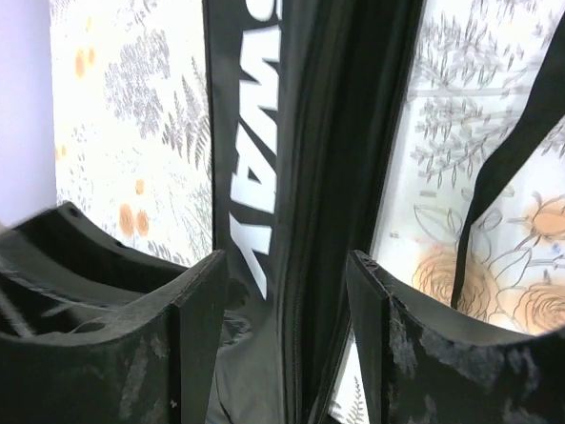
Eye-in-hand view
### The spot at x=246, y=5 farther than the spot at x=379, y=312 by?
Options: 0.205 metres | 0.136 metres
0.136 metres

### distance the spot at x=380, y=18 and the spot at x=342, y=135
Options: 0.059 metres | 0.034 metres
0.059 metres

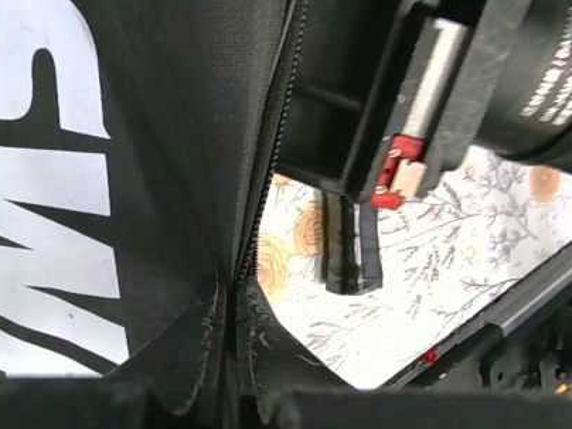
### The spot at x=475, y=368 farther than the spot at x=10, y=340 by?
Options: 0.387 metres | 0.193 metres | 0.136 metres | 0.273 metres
0.193 metres

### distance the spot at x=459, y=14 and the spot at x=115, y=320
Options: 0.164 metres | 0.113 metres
0.164 metres

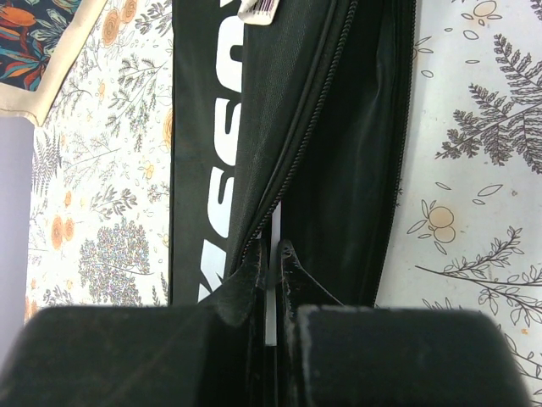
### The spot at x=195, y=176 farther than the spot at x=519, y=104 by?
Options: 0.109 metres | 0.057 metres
0.109 metres

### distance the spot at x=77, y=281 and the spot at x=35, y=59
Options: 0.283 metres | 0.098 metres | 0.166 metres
0.283 metres

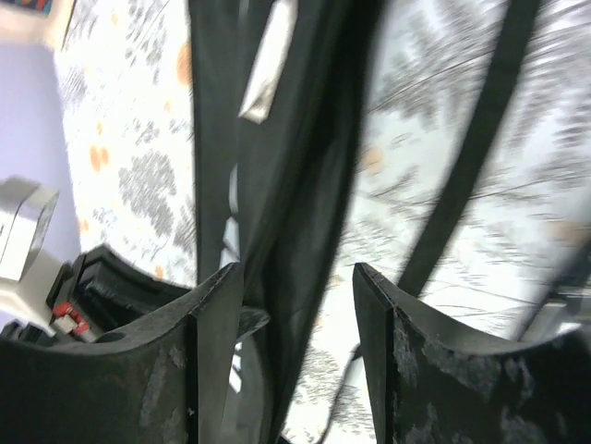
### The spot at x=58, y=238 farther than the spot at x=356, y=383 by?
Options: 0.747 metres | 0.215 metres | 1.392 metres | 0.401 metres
0.401 metres

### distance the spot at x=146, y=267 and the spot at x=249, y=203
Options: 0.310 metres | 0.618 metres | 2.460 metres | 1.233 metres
0.310 metres

